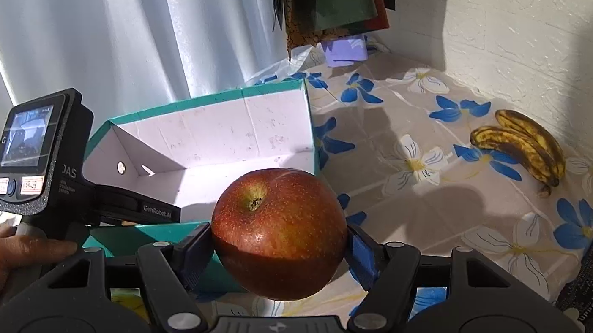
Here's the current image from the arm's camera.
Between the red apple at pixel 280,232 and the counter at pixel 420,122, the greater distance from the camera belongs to the counter.
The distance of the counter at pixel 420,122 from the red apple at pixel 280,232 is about 39.0 centimetres.
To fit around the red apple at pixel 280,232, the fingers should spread 5.1 centimetres.
